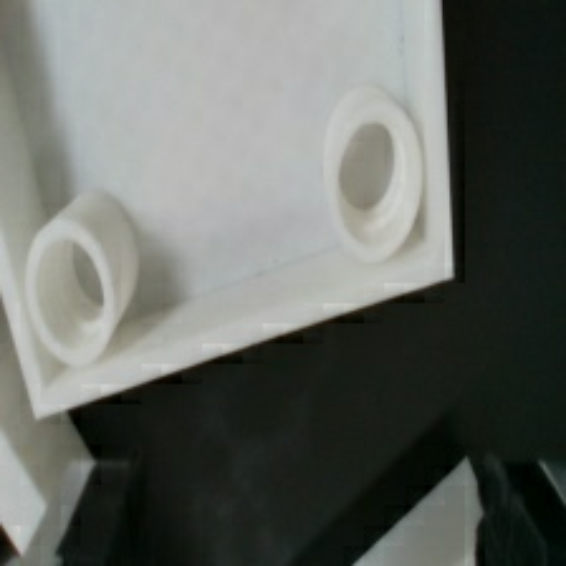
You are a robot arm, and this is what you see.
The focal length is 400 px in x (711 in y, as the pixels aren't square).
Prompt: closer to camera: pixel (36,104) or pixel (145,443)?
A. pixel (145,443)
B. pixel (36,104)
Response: B

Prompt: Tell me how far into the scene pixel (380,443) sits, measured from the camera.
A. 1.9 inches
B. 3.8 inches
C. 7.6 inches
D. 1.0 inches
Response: C

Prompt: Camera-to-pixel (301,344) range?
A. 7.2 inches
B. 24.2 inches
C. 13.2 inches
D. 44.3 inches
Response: A

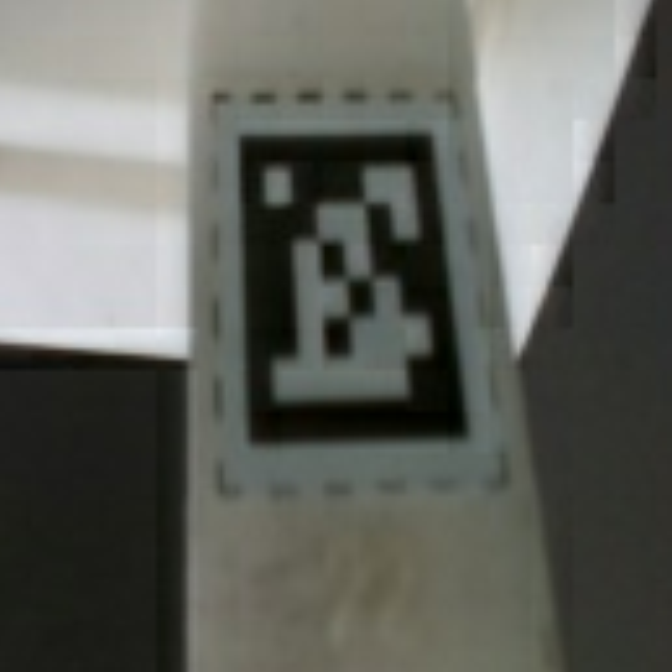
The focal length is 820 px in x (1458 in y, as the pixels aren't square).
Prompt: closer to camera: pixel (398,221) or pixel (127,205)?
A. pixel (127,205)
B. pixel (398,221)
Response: B

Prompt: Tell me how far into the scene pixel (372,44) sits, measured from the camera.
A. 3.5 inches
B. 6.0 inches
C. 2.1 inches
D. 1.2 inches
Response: A

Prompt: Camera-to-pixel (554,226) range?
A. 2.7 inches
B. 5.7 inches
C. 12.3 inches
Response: B

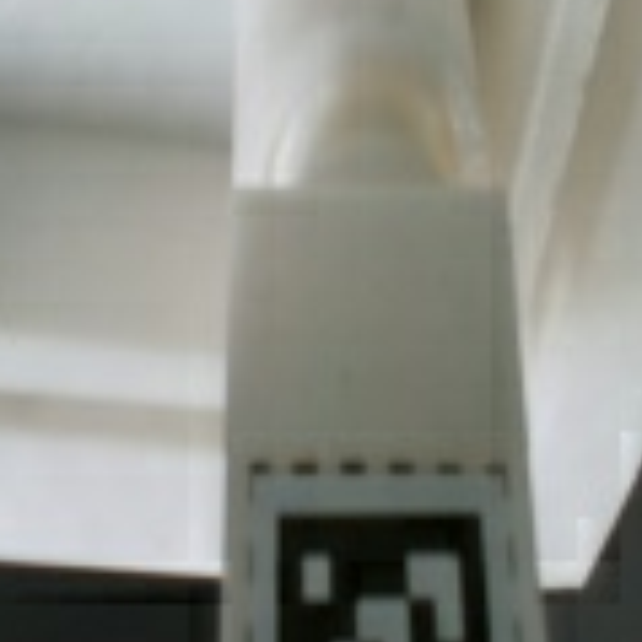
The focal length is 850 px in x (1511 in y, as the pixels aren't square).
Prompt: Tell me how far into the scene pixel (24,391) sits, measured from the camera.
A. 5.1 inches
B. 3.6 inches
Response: A

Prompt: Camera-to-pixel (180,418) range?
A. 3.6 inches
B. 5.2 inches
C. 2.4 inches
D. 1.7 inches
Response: B

